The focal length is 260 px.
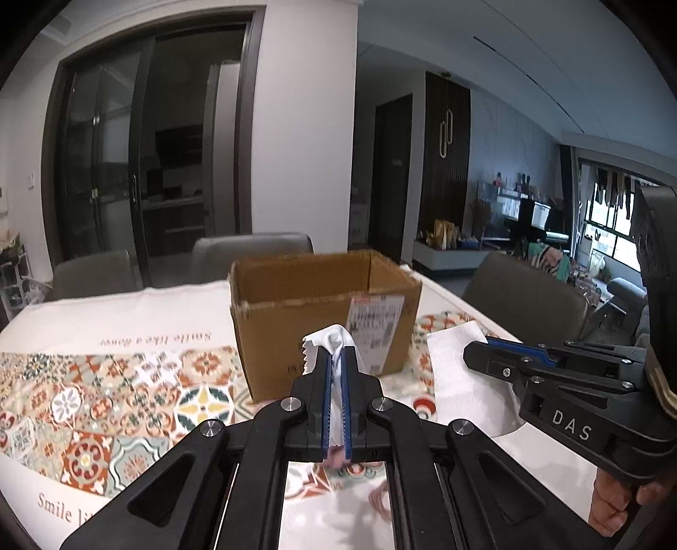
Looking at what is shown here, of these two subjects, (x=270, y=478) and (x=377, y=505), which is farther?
(x=377, y=505)

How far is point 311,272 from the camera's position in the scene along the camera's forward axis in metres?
0.413

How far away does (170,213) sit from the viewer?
8.876 feet

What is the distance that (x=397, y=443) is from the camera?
6.1 cm

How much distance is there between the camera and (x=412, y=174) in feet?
8.346

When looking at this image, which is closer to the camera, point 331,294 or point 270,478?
point 270,478

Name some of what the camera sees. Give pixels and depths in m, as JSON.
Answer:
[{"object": "smooth white cloth", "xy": [328, 338], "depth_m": 0.132}, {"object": "open cardboard box", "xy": [279, 330], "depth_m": 0.272}, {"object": "textured white cloth", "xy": [452, 376], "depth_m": 0.158}]

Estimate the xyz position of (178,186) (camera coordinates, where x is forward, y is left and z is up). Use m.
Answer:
(2.852, 2.107, 1.360)

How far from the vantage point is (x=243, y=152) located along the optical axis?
120.9 cm

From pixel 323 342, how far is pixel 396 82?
11.369 ft

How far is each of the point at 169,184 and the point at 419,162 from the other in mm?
3143

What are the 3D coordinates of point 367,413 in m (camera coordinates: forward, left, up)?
(0.077, -0.010, -0.041)

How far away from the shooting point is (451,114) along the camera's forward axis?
209.5 cm

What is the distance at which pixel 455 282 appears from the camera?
2.520m

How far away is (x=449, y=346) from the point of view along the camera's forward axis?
0.558ft

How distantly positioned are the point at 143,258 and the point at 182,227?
1.766 metres

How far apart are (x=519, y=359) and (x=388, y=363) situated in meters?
0.256

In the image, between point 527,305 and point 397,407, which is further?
point 527,305
